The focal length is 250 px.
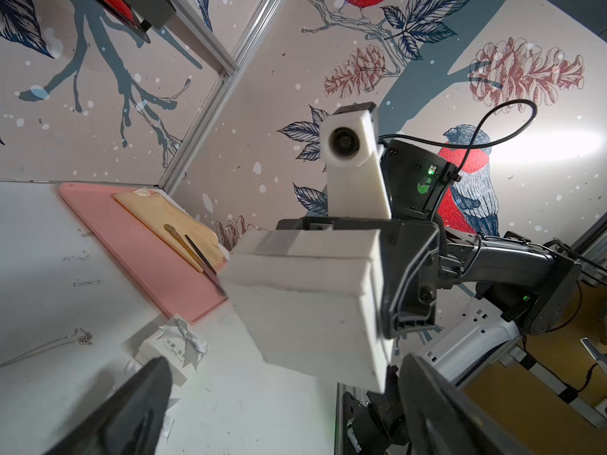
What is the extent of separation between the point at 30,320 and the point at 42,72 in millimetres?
386

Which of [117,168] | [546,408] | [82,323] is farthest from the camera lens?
[546,408]

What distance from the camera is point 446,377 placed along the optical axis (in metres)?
0.434

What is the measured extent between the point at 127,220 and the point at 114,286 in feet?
0.637

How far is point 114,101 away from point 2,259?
372 millimetres

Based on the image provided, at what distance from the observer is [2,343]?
9.71 inches

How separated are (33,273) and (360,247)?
446 millimetres

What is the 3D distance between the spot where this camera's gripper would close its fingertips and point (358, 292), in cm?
3.8

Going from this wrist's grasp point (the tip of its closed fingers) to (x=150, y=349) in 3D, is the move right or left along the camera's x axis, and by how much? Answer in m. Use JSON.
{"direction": "left", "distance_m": 0.192}

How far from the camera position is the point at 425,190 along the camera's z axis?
0.252 metres

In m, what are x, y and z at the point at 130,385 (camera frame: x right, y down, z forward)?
(-0.053, 0.045, 0.074)

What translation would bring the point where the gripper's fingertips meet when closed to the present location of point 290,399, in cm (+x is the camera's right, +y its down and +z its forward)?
(-1.8, 24.5, 37.6)

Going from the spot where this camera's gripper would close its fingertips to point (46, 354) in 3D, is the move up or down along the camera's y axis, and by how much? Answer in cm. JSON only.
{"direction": "down", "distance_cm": 8.5}

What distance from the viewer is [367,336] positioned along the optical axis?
0.362 ft

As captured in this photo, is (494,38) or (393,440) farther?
(494,38)

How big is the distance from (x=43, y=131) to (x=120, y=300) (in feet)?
1.147

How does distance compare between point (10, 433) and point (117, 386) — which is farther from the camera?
point (117, 386)

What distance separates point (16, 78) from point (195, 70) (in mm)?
381

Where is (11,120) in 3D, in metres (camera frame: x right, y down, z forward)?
(-0.496, -0.171, 0.392)

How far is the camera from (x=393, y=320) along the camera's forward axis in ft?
0.405

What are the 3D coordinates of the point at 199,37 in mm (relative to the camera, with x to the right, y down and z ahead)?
(-241, -412, 566)

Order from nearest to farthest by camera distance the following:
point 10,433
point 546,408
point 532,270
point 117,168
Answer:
point 10,433 < point 532,270 < point 117,168 < point 546,408

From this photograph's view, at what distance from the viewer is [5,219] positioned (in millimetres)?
349

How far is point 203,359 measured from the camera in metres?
0.405

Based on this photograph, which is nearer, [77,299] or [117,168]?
[77,299]

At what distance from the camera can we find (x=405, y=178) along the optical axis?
251mm

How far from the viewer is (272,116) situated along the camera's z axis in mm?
763
